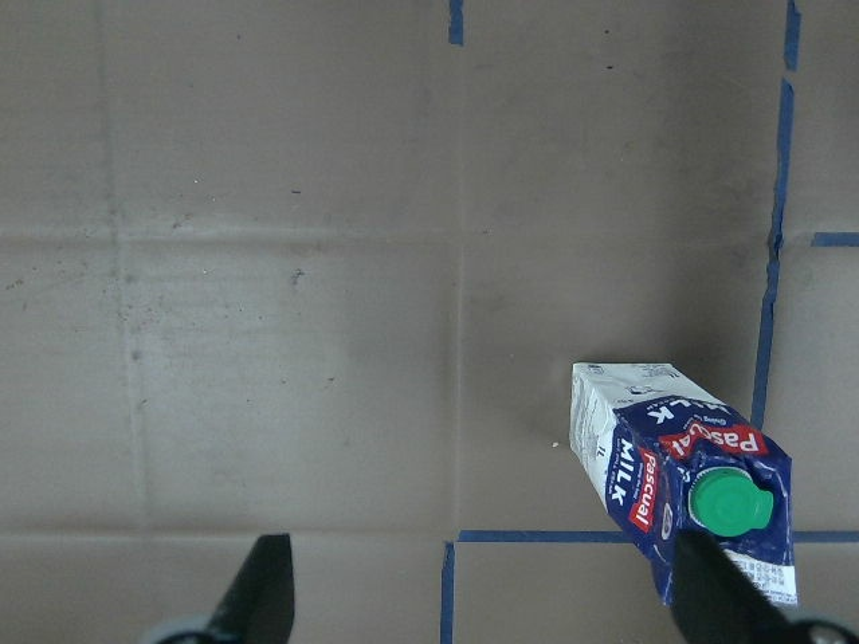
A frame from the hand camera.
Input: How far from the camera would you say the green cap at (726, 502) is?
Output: 11.3 inches
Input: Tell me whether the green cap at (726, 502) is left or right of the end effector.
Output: right
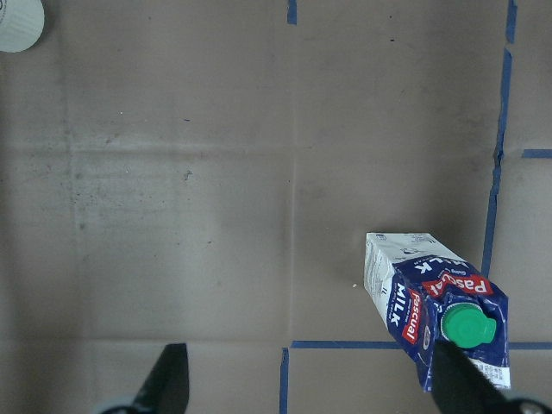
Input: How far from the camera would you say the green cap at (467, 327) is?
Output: 11.2 inches
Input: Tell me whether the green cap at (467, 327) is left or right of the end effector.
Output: right
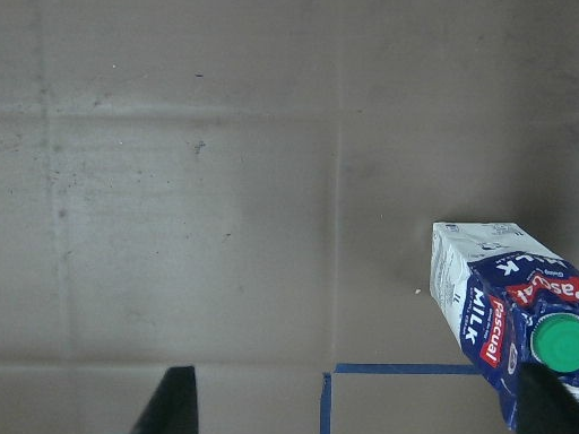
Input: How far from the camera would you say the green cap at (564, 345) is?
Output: 11.2 inches
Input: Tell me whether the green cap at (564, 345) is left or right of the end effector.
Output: right
